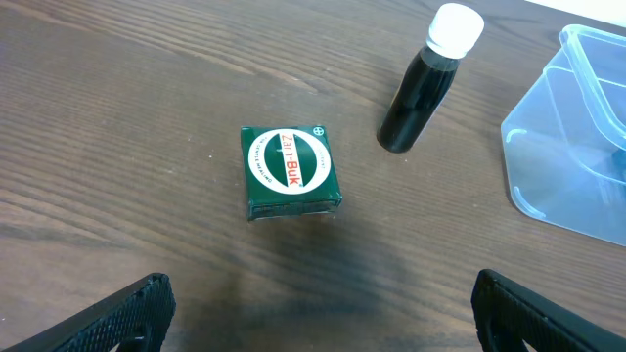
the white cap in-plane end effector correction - 8.8 centimetres right, then 7.1 centimetres up
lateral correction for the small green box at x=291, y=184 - left
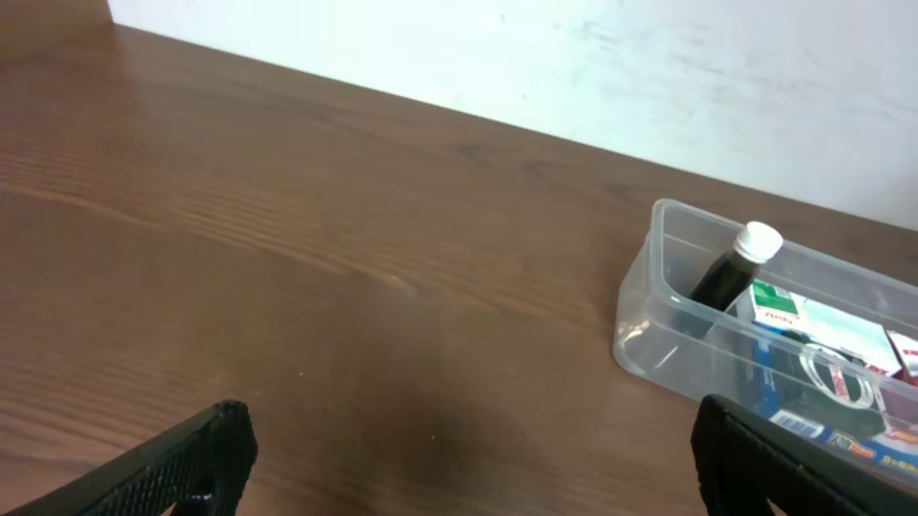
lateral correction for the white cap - right
